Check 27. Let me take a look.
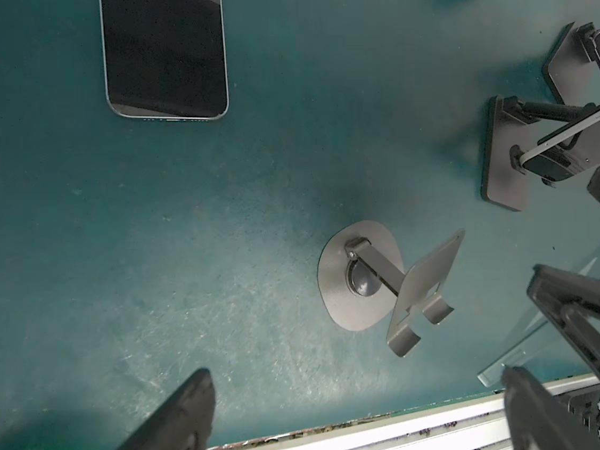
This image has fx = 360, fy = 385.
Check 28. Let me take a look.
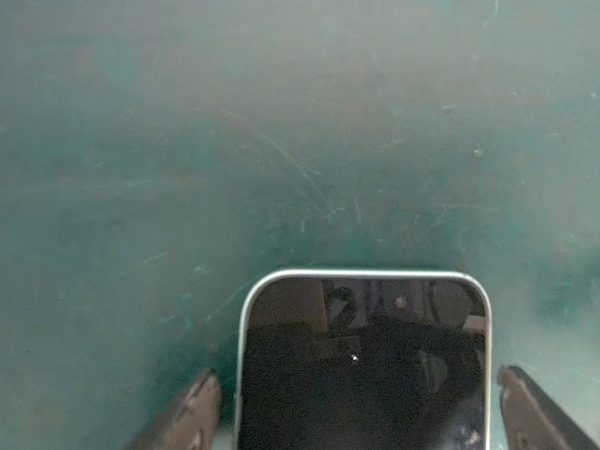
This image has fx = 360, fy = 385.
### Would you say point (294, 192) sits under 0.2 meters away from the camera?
yes

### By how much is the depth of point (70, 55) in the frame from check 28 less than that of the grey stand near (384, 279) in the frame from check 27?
0.16 meters

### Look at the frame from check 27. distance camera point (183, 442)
0.09 meters

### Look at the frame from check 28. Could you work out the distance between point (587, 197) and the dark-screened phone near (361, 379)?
0.10 meters

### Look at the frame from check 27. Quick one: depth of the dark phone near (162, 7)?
0.24 meters

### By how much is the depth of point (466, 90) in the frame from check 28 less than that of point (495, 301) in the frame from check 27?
0.26 meters

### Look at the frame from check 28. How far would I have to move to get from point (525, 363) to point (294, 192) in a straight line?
0.09 meters

